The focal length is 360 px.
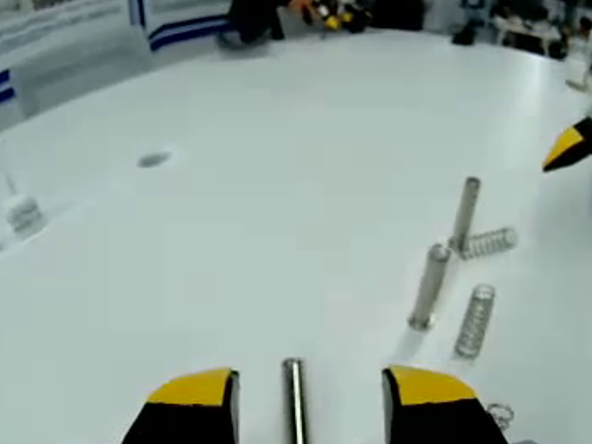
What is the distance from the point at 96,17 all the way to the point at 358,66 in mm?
1666

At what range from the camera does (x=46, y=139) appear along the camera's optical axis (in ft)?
1.689

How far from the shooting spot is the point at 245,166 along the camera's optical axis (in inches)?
14.67

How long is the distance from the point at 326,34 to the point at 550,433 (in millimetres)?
1467

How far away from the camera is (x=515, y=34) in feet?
11.902

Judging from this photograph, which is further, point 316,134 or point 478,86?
point 478,86

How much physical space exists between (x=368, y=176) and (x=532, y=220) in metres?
0.168

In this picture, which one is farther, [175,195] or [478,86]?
[478,86]

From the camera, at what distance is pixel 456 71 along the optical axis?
760 mm

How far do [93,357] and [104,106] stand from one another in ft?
2.050

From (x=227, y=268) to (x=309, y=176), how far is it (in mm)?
143

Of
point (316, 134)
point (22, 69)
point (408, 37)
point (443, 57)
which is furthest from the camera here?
point (408, 37)

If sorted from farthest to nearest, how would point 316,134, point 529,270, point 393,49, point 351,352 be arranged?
1. point 393,49
2. point 316,134
3. point 529,270
4. point 351,352

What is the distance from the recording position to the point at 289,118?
0.488 m

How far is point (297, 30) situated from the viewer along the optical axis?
53.44 inches

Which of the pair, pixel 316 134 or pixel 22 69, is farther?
pixel 22 69

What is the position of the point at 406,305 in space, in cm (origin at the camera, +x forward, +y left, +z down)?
(21.4, -7.0, 5.4)

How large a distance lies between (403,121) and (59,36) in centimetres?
190.8

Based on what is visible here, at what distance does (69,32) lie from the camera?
4.734 feet

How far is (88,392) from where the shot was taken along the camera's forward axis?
0.165 metres

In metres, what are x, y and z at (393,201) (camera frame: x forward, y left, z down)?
(0.308, -0.086, -0.018)

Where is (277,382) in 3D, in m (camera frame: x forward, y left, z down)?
(0.177, 0.010, 0.086)

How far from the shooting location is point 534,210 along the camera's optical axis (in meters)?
0.286
